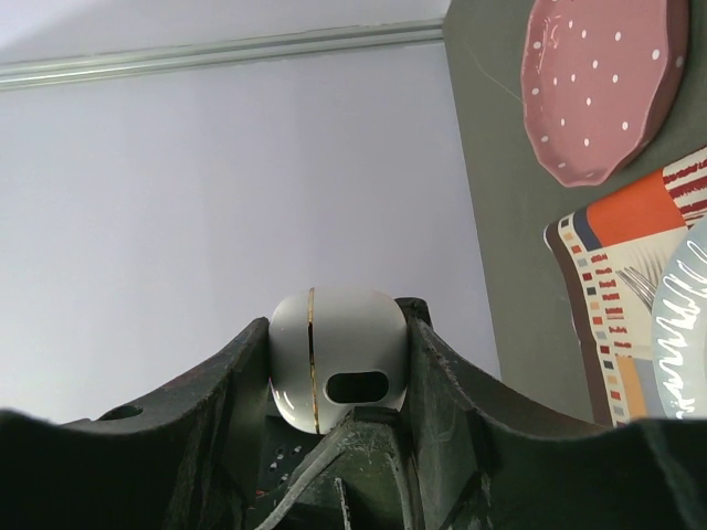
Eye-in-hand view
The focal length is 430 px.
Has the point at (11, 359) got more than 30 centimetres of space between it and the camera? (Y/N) Y.
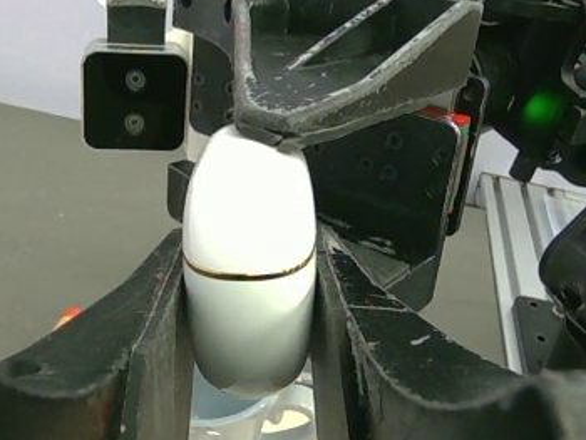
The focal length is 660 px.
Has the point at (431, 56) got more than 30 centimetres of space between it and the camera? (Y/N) N.
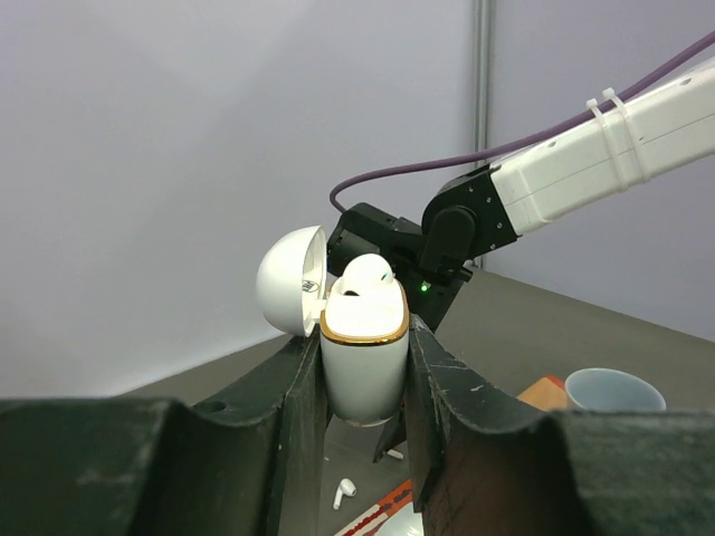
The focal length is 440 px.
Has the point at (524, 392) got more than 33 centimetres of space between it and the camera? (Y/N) Y.
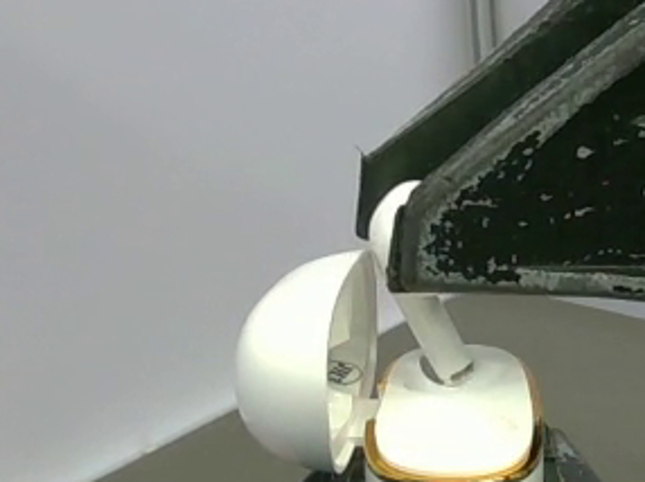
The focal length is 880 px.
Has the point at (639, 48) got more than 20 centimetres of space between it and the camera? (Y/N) N.
